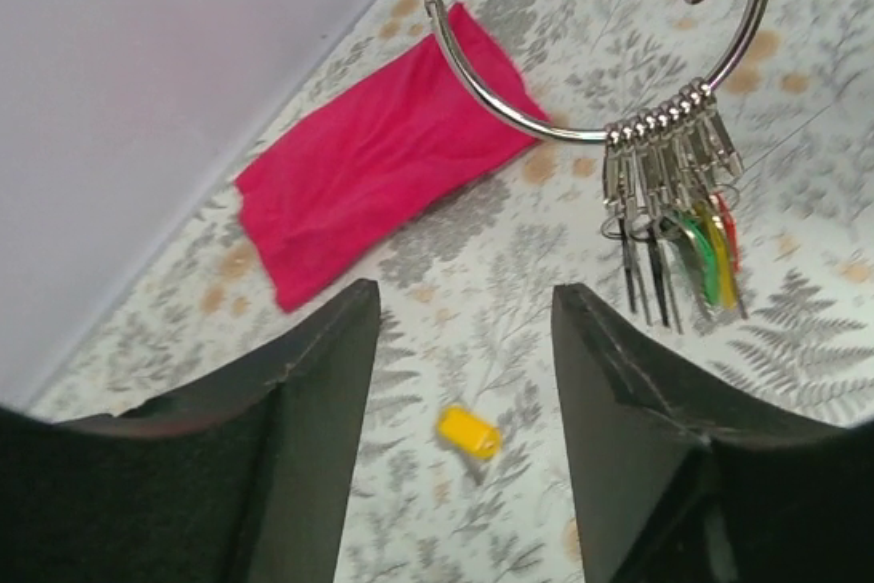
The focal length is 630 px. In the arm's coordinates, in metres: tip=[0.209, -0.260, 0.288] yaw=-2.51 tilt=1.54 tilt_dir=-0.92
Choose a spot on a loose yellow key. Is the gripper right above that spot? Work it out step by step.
Loose yellow key: at (469, 431)
Where the gripper would land: (638, 528)
Error right in the picture ≈ -0.103 m
Error up in the picture ≈ 0.066 m
Picture right, in the arm's axes = (cos(yaw), sin(yaw)) = (cos(-2.51), sin(-2.51)) = (-0.807, -0.590)
Picture up, in the arm's axes = (-sin(yaw), cos(yaw)) = (0.590, -0.807)
Move = error right × picture right + error up × picture up = -0.103 × (-0.807, -0.590) + 0.066 × (0.590, -0.807) = (0.122, 0.008) m
Goal = tip + move = (0.209, -0.260) + (0.122, 0.008) = (0.331, -0.252) m
Length of the move = √(0.122² + 0.008²) = 0.122 m
Lined up (within 0.02 m)? 0.122 ≥ 0.02, so no
